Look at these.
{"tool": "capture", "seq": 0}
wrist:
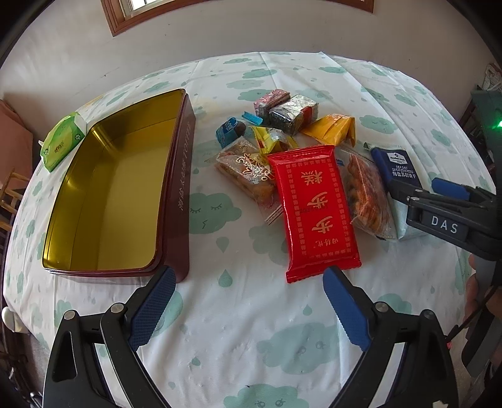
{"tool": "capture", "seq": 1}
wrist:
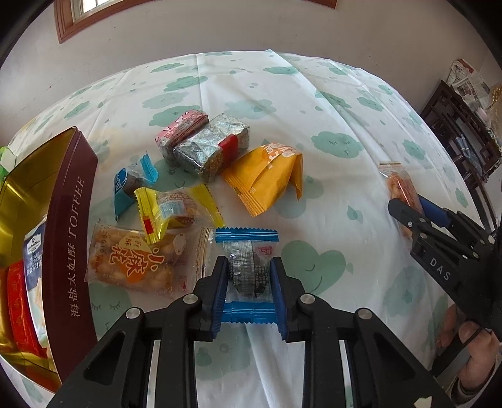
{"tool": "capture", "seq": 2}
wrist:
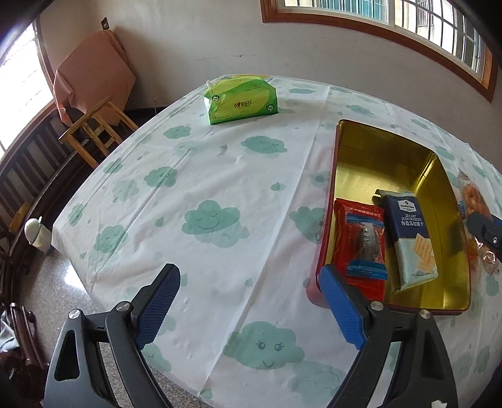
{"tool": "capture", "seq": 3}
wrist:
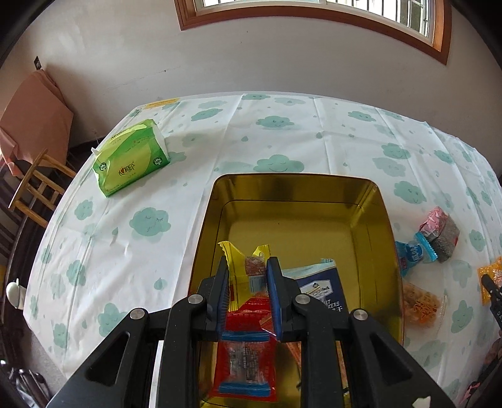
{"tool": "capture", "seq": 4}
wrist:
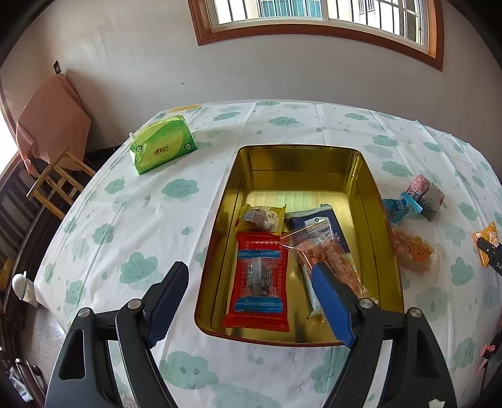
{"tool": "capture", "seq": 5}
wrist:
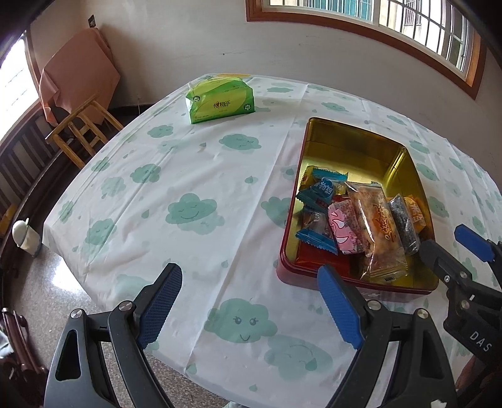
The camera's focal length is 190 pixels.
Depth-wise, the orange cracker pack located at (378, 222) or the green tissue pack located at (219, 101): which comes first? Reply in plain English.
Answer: From the camera's viewpoint, the closer of the orange cracker pack located at (378, 222) and the green tissue pack located at (219, 101) is the orange cracker pack.
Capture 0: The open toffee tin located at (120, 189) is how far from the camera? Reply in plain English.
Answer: From the lens, the open toffee tin located at (120, 189) is about 204 mm away.
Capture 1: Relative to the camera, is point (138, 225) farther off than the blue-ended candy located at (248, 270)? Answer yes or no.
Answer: yes
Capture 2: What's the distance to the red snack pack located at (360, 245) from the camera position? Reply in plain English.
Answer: From where the picture was taken, the red snack pack located at (360, 245) is about 144 mm away.
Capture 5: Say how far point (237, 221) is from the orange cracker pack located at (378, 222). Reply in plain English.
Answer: Measured in 3D, the distance from point (237, 221) to the orange cracker pack located at (378, 222) is 150 mm.
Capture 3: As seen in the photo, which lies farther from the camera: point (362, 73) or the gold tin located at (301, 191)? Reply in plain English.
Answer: Of point (362, 73) and the gold tin located at (301, 191), the camera is farther from point (362, 73).
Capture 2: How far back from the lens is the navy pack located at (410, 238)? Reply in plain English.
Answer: The depth of the navy pack located at (410, 238) is 152 mm.
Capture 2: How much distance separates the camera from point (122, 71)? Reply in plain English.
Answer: The z-distance from the camera to point (122, 71) is 1241 mm.
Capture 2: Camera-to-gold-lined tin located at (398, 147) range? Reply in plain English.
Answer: The camera is separated from the gold-lined tin located at (398, 147) by 215 mm.
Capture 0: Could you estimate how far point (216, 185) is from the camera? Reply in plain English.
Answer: Point (216, 185) has a depth from the camera of 190 mm.
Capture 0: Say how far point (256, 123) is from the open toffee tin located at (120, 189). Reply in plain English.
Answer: In the real scene, point (256, 123) and the open toffee tin located at (120, 189) are separated by 185 mm, point to point.
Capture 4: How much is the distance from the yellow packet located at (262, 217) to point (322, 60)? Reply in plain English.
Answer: The direct distance between the yellow packet located at (262, 217) and point (322, 60) works out to 1093 mm.
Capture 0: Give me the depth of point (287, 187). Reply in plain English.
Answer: The range from the camera to point (287, 187) is 151 mm.
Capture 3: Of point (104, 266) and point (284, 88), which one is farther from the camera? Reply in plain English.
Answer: Between point (284, 88) and point (104, 266), the more distant from the lens is point (284, 88).
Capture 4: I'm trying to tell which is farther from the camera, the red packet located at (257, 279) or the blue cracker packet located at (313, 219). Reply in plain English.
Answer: When the red packet located at (257, 279) and the blue cracker packet located at (313, 219) are compared by camera distance, the farther is the blue cracker packet.
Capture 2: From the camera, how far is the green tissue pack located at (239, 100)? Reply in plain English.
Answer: As far as I can tell, the green tissue pack located at (239, 100) is 307 mm from the camera.
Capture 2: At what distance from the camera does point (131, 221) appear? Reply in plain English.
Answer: Point (131, 221) has a depth from the camera of 227 mm.
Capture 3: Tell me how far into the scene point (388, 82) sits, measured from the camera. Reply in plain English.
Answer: Seen from the camera, point (388, 82) lies at a depth of 676 mm.
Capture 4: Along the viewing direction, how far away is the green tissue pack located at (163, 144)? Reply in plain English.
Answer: Seen from the camera, the green tissue pack located at (163, 144) lies at a depth of 329 mm.
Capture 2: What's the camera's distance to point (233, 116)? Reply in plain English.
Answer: Point (233, 116) sits 326 mm from the camera.
